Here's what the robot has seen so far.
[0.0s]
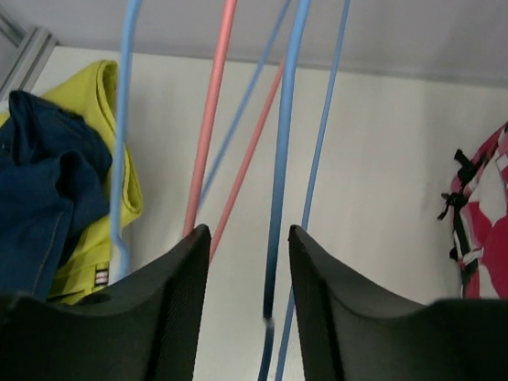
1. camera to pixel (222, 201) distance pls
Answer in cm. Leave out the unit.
52.7
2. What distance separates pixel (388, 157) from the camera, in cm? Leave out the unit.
50.6
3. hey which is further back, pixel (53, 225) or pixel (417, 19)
pixel (417, 19)
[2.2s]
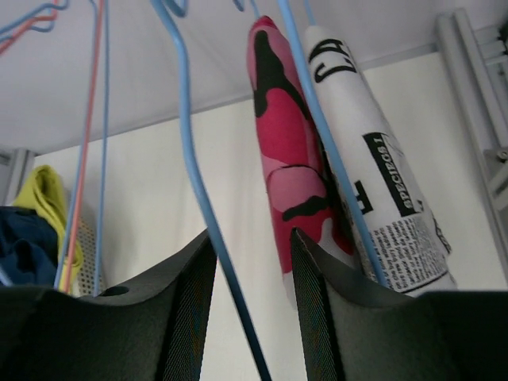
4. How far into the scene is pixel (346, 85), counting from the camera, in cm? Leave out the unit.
21.9
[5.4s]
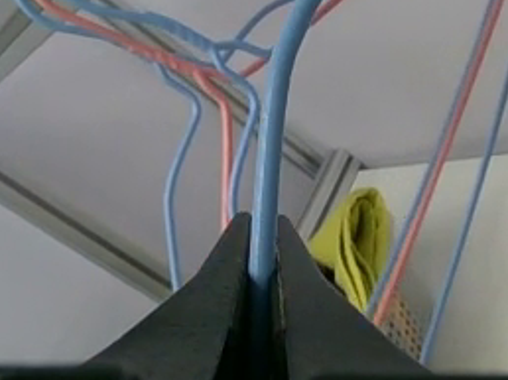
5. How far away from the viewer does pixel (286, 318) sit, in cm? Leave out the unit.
9.3
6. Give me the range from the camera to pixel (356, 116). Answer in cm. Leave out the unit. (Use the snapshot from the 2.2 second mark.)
21.0
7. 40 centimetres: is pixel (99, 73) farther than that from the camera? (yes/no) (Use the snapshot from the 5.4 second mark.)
Yes.
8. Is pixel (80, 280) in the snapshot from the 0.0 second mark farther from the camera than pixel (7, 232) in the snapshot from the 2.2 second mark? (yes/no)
No.
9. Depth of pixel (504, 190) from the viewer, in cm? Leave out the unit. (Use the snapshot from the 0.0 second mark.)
31.1
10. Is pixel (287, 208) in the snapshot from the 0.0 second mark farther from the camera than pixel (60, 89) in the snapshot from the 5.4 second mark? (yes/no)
No.
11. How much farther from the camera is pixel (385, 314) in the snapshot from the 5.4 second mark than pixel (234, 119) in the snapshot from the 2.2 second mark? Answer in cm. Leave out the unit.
10.1
